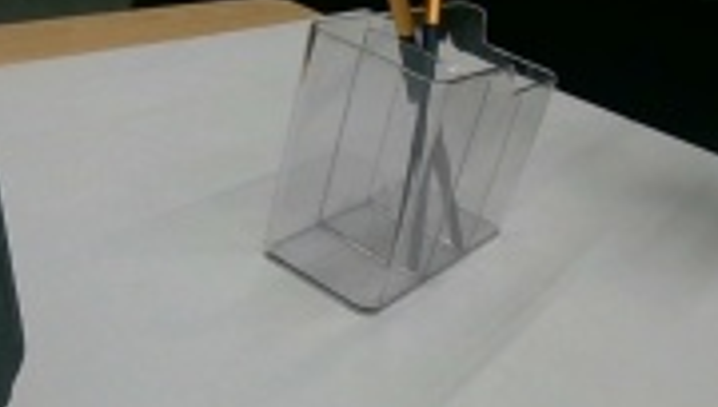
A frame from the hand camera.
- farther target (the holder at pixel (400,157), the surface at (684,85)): The surface at (684,85).
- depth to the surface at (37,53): 546 mm.
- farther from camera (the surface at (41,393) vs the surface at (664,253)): The surface at (664,253).
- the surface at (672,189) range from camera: 563 mm.
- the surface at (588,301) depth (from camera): 403 mm.
